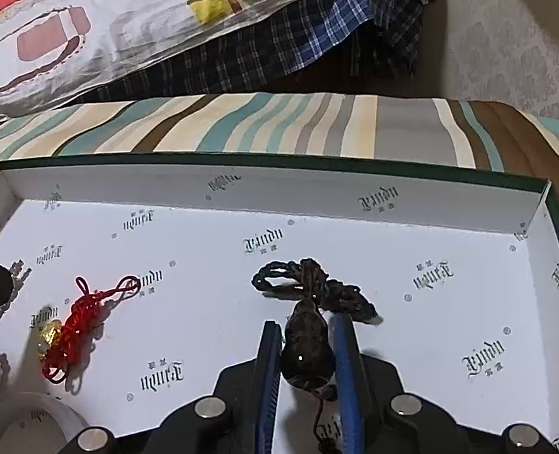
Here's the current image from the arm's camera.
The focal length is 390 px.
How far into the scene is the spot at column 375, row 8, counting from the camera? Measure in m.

About 0.580 m from the camera.

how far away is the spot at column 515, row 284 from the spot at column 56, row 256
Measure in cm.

23.3 cm or so.

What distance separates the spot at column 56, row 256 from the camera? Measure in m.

I'd say 0.191 m.

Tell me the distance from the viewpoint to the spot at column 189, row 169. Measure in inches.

7.2 in.

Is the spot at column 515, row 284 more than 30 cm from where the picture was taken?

no

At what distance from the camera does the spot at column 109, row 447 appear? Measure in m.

Roughly 0.062 m from the viewpoint.

